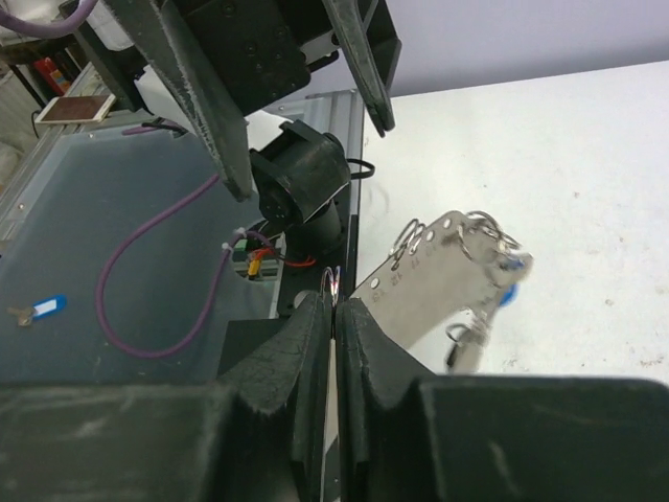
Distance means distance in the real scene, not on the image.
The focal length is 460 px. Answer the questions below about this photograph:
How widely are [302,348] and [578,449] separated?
2.80 inches

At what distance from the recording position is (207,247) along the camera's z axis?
1.838ft

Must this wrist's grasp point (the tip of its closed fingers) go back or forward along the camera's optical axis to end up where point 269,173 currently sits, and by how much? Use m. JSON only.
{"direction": "forward", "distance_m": 0.243}

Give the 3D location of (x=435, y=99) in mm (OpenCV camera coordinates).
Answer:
(144, -216, 644)

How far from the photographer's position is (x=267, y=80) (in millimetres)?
209

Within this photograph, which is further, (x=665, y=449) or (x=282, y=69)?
(x=282, y=69)

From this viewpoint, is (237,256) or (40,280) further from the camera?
(40,280)

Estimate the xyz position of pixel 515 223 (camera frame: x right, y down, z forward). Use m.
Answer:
(0.195, -0.030, 0.485)

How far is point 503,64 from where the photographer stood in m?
0.635

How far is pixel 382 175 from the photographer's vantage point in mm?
575

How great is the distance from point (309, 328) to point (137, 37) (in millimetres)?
127

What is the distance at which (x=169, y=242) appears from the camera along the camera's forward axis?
58.2 centimetres

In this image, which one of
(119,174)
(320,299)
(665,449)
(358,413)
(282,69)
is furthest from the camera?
(119,174)

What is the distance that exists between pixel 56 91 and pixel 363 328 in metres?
2.381

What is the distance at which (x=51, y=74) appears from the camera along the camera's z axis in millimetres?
1940

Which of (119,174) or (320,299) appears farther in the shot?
(119,174)

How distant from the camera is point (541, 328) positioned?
1.341ft

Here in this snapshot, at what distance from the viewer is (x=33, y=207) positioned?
0.693m

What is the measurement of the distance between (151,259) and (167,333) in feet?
0.390

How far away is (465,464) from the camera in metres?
0.031

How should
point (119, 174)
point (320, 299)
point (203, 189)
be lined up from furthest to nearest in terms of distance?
point (119, 174)
point (203, 189)
point (320, 299)

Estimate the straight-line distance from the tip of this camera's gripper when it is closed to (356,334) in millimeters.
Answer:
43

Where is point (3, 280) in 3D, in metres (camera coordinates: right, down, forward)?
(-0.442, 0.040, 0.607)

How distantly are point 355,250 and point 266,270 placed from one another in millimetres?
104

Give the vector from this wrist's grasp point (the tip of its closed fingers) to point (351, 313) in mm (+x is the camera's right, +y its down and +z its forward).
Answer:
(5, -1, -26)

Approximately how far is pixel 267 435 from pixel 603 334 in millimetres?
425

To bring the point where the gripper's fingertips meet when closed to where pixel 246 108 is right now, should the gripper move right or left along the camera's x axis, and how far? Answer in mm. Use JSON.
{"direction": "left", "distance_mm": 41}
